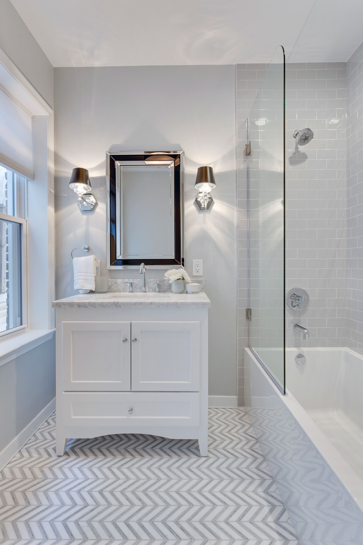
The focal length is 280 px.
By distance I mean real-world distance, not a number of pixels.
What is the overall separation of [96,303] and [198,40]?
180 centimetres

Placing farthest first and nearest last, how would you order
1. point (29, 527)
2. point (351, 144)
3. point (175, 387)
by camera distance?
point (351, 144)
point (175, 387)
point (29, 527)

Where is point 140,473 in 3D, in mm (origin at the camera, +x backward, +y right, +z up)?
(-1425, -211, -1027)

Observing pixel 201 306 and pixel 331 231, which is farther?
pixel 331 231

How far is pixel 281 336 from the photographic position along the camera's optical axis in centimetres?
129

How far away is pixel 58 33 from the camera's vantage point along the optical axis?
1774 mm

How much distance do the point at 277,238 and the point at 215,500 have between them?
1.23 meters

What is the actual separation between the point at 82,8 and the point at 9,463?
256cm

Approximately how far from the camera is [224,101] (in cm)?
205

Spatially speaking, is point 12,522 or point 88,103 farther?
point 88,103

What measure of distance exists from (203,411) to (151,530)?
0.55 metres

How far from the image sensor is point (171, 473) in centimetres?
143

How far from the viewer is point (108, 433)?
1.54m

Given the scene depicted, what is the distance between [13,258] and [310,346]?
82.2 inches

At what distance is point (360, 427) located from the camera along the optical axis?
1589mm

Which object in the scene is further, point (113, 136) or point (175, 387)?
point (113, 136)

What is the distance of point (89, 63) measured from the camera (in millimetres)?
2033

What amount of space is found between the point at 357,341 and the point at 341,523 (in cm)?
124

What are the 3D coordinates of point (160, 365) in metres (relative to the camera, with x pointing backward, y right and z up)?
(-1.53, -0.12, -0.51)

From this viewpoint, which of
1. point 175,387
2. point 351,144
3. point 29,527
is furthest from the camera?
point 351,144

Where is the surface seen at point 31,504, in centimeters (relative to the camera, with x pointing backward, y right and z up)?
(-123, -66, -102)

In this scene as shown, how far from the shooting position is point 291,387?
178cm

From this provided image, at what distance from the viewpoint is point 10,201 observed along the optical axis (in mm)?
1848
